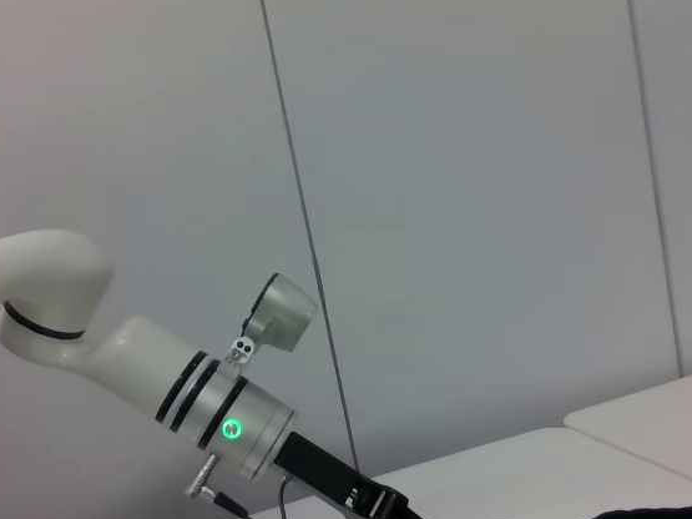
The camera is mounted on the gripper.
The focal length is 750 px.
What is the depth value of pixel x=212, y=119? Report lengths in millimeters. Answer in JSON. -> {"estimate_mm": 772}
Estimate the real-world distance between pixel x=604, y=220 and pixel x=38, y=181. Report lengths in millimeters. Answer in JSON. -> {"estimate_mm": 613}
Work out how far pixel x=39, y=379 is from the camera's viewpoint. Report lengths in millimeters. Answer in JSON. -> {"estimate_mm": 769}
Tell me the distance from the camera to pixel x=655, y=41. Report lengths in millimeters. Answer in JSON. -> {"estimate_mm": 869}
Can you tell how far pixel x=604, y=220 is from the camera? Report lengths in millimeters. Answer in JSON. -> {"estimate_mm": 879}
how far away is pixel x=212, y=119 from pixel x=524, y=441
Report lengths in millimeters. Answer in JSON. -> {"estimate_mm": 464}
